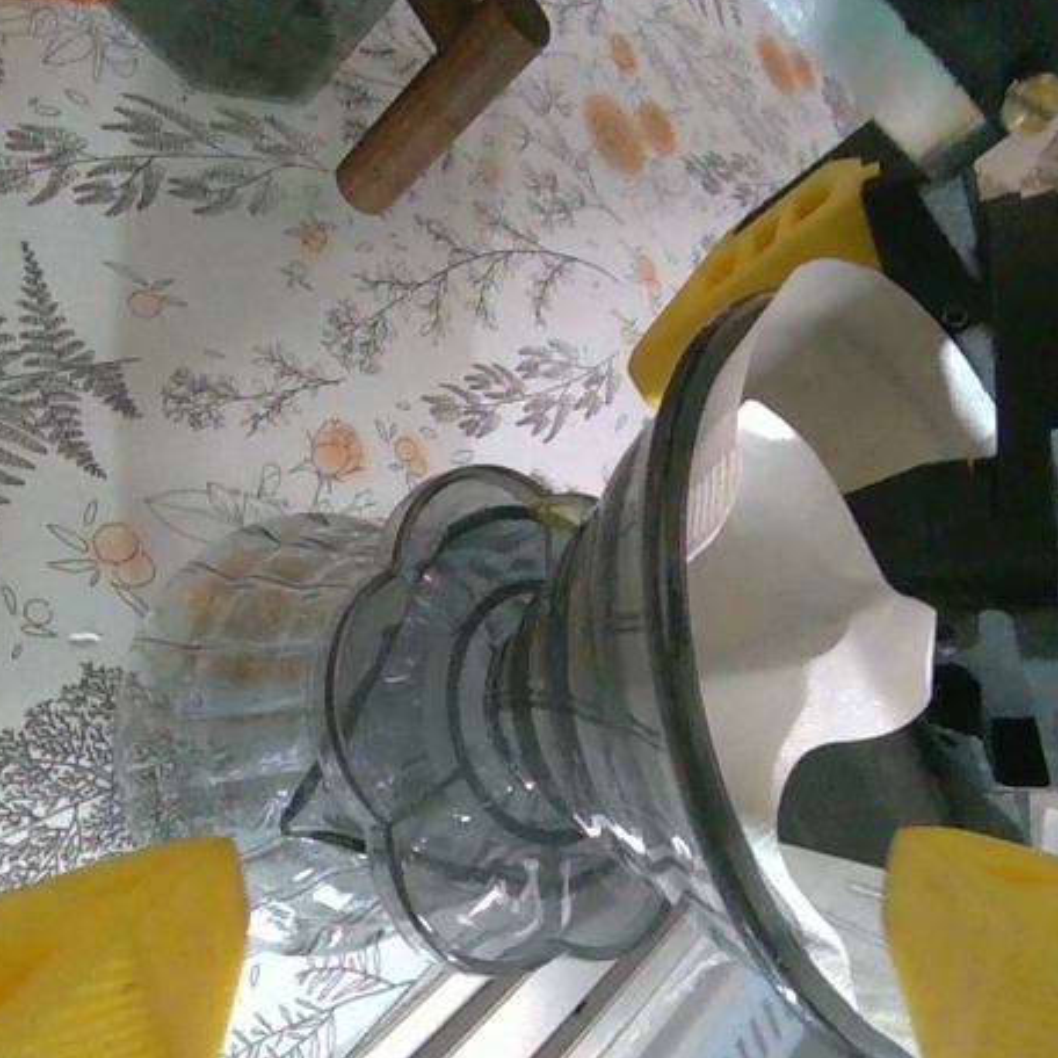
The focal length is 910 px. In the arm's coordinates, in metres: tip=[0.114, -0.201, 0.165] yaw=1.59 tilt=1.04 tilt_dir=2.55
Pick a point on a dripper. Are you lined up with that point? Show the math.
Dripper: pixel (588, 752)
Spot straight below the gripper: (73, 867)
Offset right in the image ~ 0.014 m
Offset up in the image ~ 0.014 m
Image right, in the arm's axes = (cos(yaw), sin(yaw)) = (cos(1.59), sin(1.59)) = (-0.019, 1.000)
Image up, in the arm's axes = (-sin(yaw), cos(yaw)) = (-1.000, -0.019)
Move = offset right * image right + offset up * image up = 0.014 * (-0.019, 1.000) + 0.014 * (-1.000, -0.019) = (-0.014, 0.014) m
Target = tip + move = (0.114, -0.201) + (-0.014, 0.014) = (0.100, -0.187) m
Length of the move = sqrt((-0.014)**2 + 0.014**2) = 0.01980 m
Lined up (within 0.02 m)? 0.01980 < 0.02, so yes
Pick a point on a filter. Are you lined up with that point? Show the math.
Filter: pixel (820, 506)
Spot straight below the gripper: (73, 867)
Offset right in the image ~ 0.025 m
Offset up in the image ~ 0.042 m
Image right, in the arm's axes = (cos(yaw), sin(yaw)) = (cos(1.59), sin(1.59)) = (-0.019, 1.000)
Image up, in the arm's axes = (-sin(yaw), cos(yaw)) = (-1.000, -0.019)
Move = offset right * image right + offset up * image up = 0.025 * (-0.019, 1.000) + 0.042 * (-1.000, -0.019) = (-0.042, 0.024) m
Target = tip + move = (0.114, -0.201) + (-0.042, 0.024) = (0.072, -0.177) m
Length of the move = sqrt((-0.042)**2 + 0.024**2) = 0.048 m
Lined up (within 0.02 m)? 0.048 >= 0.02, so no
